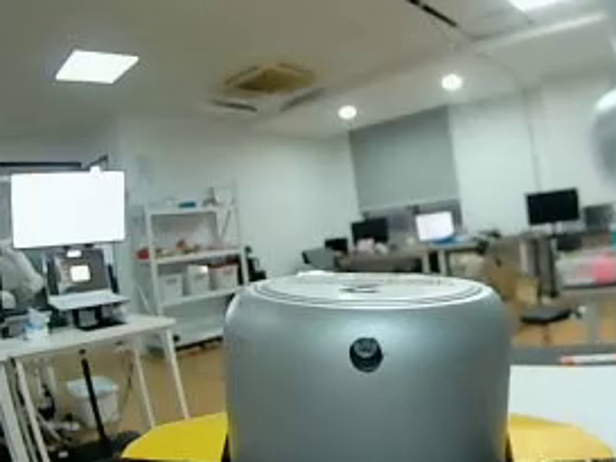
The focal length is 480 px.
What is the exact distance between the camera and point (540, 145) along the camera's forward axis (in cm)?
467.6

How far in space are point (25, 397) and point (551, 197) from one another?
15.531 feet

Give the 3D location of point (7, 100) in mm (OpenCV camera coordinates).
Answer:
(-2935, -1195, 3827)

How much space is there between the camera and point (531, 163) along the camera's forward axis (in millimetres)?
4757

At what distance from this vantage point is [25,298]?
109.08 inches

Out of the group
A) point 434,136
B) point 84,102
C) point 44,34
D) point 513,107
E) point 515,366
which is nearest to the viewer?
point 515,366

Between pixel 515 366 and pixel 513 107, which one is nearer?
pixel 515 366

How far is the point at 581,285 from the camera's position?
1.49m

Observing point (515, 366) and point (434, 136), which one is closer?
point (515, 366)

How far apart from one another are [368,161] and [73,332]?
4.59 meters

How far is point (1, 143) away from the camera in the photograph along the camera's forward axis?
478.1 centimetres

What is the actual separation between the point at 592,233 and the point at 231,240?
3.99 meters

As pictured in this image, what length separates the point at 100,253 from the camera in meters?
2.30

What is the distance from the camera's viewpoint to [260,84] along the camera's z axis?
4.60m

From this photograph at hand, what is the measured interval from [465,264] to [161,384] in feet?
8.76

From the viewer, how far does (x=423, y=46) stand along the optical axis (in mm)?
3982

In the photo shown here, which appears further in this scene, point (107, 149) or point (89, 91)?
point (107, 149)

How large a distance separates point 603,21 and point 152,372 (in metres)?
4.87

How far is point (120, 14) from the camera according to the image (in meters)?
2.84

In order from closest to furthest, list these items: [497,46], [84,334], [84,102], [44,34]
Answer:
[84,334]
[44,34]
[497,46]
[84,102]

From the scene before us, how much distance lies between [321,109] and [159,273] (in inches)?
99.79

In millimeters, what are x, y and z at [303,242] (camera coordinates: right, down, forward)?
(-57, 140, 5912)

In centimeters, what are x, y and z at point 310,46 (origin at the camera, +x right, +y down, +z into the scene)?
(-1.0, -154.0, 379.2)
